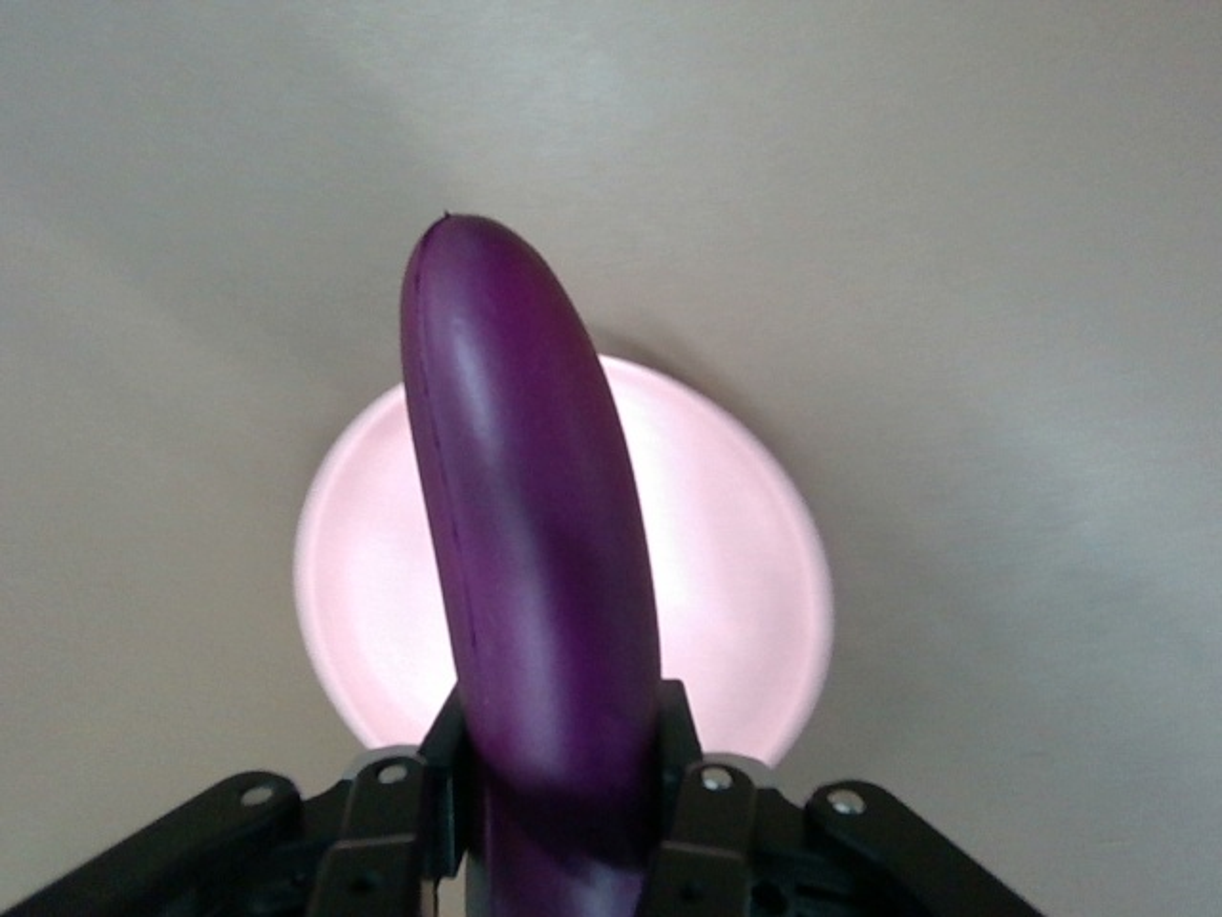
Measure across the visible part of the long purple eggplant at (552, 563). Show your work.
Actual span ≈ 3.6 cm
Opposite edges: (441, 580), (645, 550)
Apparent span = sqrt((645 - 441)^2 + (580 - 550)^2) = 206 px
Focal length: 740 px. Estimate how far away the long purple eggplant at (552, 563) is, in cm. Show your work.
Distance from the camera = focal length * actual span / apparent span = 740 * 3.6 / 206 = 12.9 cm
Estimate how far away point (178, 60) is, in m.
0.26
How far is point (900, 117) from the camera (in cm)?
23.8
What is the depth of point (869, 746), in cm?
30.0
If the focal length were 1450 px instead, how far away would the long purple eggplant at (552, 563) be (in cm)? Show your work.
Distance from the camera = focal length * actual span / apparent span = 1450 * 3.6 / 206 = 25.3 cm
